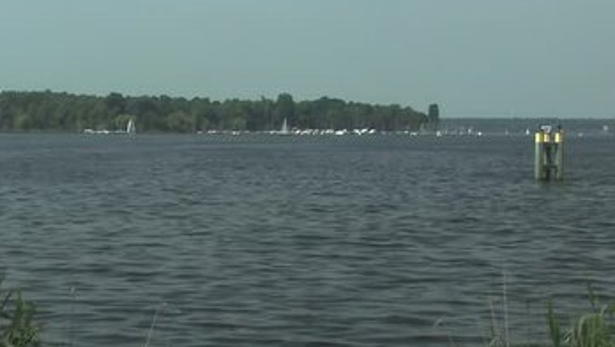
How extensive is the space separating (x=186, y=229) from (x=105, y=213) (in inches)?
227

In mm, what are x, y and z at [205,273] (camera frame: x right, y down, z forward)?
(-1797, 1767, 22223)

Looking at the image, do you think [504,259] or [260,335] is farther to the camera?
[504,259]

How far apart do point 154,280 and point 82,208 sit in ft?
61.6

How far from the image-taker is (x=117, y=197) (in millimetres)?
44983

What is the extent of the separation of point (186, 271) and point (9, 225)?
10308 mm

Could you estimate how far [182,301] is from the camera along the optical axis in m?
18.4

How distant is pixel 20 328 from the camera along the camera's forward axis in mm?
6829

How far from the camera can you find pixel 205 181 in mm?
59588

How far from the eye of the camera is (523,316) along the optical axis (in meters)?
15.0

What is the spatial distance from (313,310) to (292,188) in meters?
36.6

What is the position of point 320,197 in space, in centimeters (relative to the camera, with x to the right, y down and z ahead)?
(50, 90, 4730)

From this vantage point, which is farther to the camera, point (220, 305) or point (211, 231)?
point (211, 231)

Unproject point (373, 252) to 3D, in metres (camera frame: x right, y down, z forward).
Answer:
(1.38, 1.64, 26.12)

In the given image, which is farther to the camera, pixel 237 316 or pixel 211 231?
pixel 211 231

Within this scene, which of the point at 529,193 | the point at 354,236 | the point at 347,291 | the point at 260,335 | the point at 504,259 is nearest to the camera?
the point at 260,335

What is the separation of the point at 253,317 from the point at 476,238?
46.1 ft

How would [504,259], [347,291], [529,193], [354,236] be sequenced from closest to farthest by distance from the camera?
[347,291] < [504,259] < [354,236] < [529,193]

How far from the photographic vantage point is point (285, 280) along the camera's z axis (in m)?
21.1

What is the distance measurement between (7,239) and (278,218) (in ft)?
33.4

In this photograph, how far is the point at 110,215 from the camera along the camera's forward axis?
3604 centimetres

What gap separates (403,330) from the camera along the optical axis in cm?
1577

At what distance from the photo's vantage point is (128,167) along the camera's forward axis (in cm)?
7706
